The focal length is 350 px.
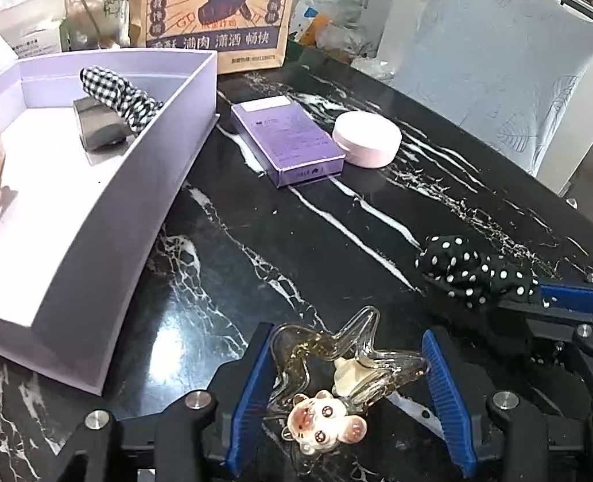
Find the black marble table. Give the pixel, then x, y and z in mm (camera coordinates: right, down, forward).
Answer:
(327, 226), at (18, -9, 207)

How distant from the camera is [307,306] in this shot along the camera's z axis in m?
0.17

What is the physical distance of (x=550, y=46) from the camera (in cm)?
55.9

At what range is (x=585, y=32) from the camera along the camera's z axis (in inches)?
19.18

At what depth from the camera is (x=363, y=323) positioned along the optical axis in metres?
0.12

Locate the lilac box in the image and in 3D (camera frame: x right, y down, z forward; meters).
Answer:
[120, 220], at (-0.079, -0.009, 0.144)

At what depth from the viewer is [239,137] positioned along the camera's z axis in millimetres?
257

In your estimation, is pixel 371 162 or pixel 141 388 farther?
pixel 371 162

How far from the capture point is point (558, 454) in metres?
0.05

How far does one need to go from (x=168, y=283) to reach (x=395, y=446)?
5.18 inches

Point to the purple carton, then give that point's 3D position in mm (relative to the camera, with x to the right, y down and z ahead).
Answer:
(287,140), at (-7, -68, 232)

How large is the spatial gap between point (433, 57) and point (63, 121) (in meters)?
0.79

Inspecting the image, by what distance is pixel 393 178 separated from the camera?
0.24m

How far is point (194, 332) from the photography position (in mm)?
155

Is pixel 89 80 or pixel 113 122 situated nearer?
pixel 89 80

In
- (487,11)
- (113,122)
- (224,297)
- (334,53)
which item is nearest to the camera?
(224,297)

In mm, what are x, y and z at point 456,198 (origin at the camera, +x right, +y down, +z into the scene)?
(118, -32, 240)

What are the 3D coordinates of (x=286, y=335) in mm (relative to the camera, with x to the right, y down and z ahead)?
(-4, 32, 117)

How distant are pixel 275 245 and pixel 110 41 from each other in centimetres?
37.2

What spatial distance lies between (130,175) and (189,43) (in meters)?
0.21
